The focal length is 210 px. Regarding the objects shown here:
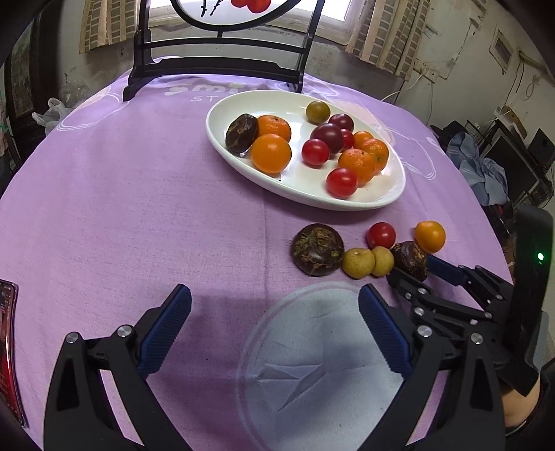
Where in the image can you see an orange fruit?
(430, 237)

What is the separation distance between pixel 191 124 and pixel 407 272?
30.8 cm

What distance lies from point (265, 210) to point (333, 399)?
0.545ft

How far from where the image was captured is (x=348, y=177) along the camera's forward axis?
0.636 ft

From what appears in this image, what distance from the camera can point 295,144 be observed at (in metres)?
0.257

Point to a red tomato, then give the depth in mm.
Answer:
[382, 235], 180 mm

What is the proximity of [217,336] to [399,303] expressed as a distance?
0.157 meters

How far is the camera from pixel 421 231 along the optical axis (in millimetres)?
201

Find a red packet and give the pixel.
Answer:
(9,347)

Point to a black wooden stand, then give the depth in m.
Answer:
(215, 66), 0.332 m

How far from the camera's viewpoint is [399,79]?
78.0 cm

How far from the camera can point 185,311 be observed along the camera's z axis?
105 mm

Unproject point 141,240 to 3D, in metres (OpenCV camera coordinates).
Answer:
(-0.109, 0.010, 0.150)

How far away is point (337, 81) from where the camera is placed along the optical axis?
2.845ft

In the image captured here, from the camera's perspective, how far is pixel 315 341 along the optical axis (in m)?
0.136

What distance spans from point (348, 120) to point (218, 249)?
256 millimetres

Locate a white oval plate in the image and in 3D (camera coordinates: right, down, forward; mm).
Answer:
(389, 198), at (114, -30, 189)

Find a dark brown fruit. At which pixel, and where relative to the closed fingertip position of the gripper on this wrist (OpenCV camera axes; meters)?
[411, 260], offset (0.128, -0.005, 0.037)

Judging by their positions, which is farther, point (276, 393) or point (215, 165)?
point (215, 165)

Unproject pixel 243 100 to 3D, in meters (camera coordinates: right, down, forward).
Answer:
(-0.045, -0.187, 0.269)

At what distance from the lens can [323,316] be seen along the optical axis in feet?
0.483

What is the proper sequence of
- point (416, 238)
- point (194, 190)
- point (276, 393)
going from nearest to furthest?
point (276, 393) → point (194, 190) → point (416, 238)

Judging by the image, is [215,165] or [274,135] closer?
[274,135]
